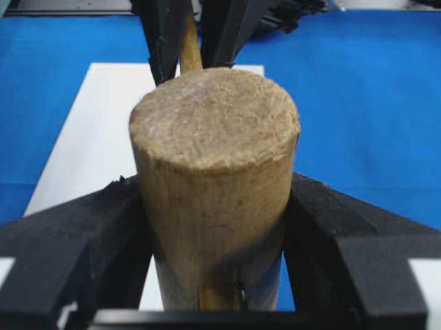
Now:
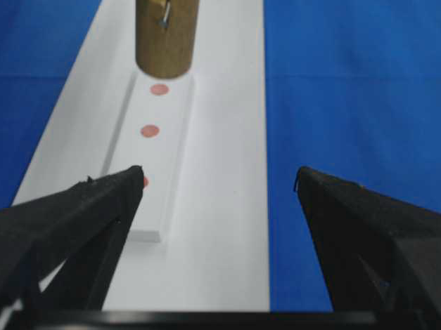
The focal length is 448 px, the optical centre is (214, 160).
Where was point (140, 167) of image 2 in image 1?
moved
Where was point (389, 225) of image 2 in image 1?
on the gripper
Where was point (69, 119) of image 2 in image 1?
hidden
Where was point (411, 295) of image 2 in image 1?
on the gripper
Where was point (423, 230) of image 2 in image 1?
on the gripper
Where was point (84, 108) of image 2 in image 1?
hidden
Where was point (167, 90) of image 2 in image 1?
hidden
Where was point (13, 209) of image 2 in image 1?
on the gripper
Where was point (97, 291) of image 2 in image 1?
on the gripper
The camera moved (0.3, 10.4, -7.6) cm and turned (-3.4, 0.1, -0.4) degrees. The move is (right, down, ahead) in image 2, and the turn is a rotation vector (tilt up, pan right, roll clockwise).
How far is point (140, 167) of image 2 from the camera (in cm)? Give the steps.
Match in image 1: it moved, so can't triangulate
Depth by eye ≈ 16.3 cm
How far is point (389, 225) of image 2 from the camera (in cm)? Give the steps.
Match in image 1: it moves with the camera, so can't triangulate
Depth by eye ≈ 9.9 cm
